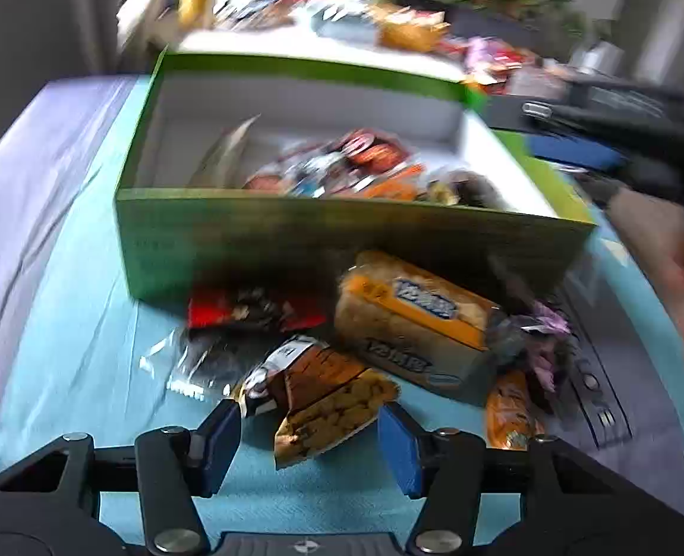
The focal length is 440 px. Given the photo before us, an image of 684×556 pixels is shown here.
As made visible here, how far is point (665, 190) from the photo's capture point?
173mm

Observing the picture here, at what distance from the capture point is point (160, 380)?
0.188 metres

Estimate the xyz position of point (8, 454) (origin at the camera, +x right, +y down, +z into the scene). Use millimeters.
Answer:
(-142, 74, 141)

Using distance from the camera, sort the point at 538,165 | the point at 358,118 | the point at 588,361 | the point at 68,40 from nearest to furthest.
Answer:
1. the point at 588,361
2. the point at 538,165
3. the point at 358,118
4. the point at 68,40

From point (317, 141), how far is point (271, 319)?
8.29 inches

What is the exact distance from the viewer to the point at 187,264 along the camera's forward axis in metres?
0.206

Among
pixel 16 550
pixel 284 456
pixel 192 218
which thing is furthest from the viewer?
pixel 192 218

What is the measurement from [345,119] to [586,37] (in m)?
3.187

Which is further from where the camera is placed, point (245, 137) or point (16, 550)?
point (245, 137)

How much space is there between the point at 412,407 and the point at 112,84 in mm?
420

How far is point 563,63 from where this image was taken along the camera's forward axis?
273.8 cm

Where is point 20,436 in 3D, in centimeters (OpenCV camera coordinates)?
(-14.0, 6.8, 14.8)

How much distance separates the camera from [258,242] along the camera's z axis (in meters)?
0.206

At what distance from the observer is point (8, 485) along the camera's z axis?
59mm

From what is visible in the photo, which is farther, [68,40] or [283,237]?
[68,40]

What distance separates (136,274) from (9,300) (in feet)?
0.266

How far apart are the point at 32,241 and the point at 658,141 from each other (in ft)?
1.095

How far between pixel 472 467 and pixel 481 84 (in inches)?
41.76

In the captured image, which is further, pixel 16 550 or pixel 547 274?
pixel 547 274

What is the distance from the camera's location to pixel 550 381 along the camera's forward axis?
0.215 meters

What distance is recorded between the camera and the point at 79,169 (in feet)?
0.927

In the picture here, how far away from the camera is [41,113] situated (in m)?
0.331

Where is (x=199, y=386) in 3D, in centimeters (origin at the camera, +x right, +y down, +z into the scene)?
(-6.1, 4.6, 18.1)
